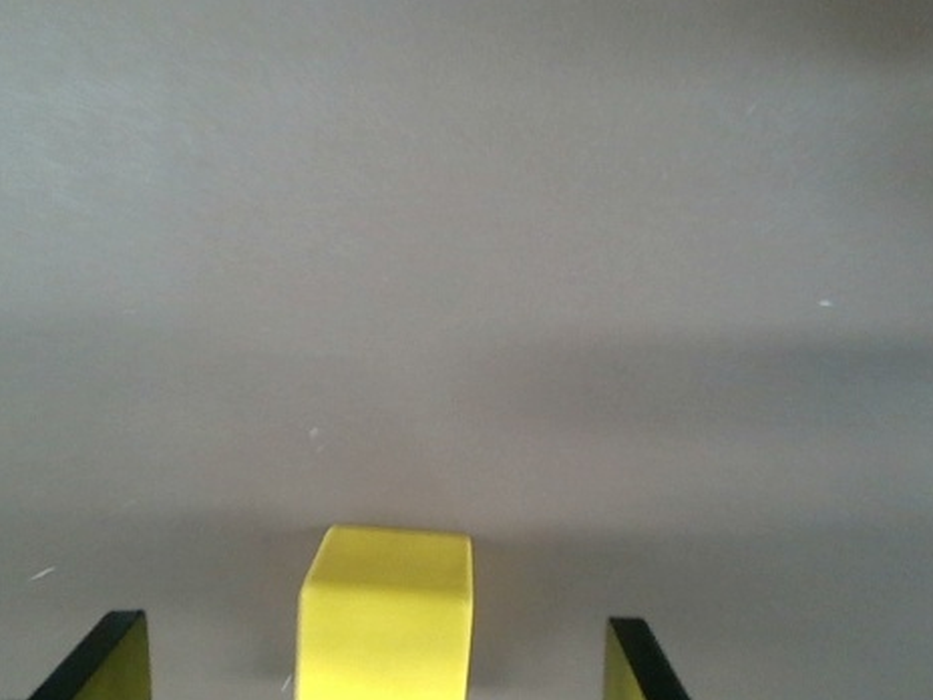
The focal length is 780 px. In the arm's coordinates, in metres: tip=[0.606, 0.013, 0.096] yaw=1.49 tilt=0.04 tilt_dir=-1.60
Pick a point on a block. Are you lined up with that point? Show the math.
Block: pixel (387, 636)
Where the gripper would land: (412, 494)
Offset right in the image ≈ -0.006 m
Offset up in the image ≈ -0.028 m
Image right, in the arm's axes = (cos(yaw), sin(yaw)) = (cos(1.49), sin(1.49)) = (0.081, 0.997)
Image up, in the arm's axes = (-sin(yaw), cos(yaw)) = (-0.997, 0.081)
Move = offset right × image right + offset up × image up = -0.006 × (0.081, 0.997) + (-0.028) × (-0.997, 0.081) = (0.027, -0.008) m
Goal = tip + move = (0.606, 0.013) + (0.027, -0.008) = (0.633, 0.005) m
Distance to move = √(0.027² + (-0.008)²) = 0.028 m
Lined up (within 0.02 m)? 0.028 ≥ 0.02, so no
